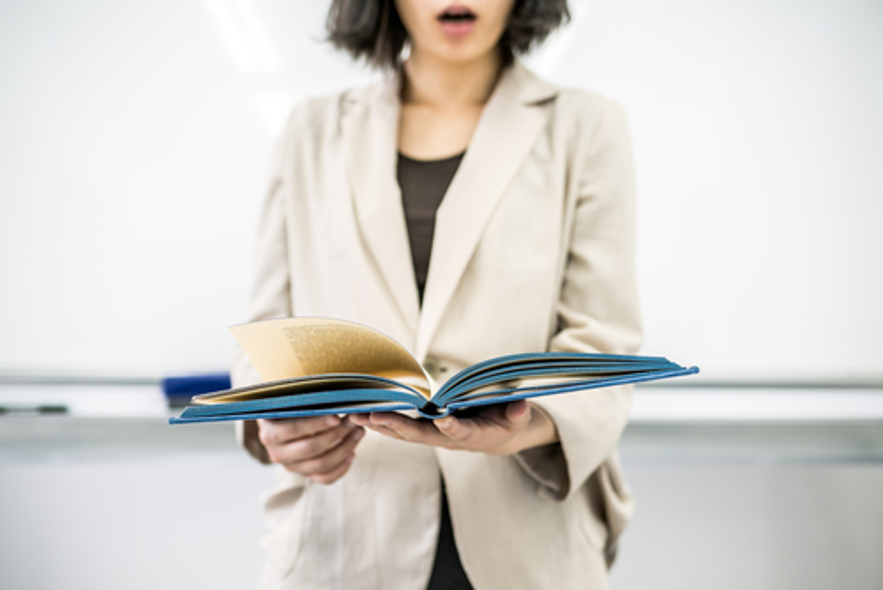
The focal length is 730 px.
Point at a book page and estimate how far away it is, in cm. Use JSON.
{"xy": [325, 350], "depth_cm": 62.1}
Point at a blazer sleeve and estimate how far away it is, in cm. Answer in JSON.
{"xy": [594, 308], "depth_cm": 82.7}
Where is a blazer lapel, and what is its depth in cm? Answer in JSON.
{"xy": [483, 186], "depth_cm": 84.2}
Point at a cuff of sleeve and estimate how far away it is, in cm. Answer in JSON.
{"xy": [583, 433], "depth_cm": 75.3}
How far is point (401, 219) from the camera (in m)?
0.845
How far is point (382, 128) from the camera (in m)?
0.909
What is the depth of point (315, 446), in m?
0.723
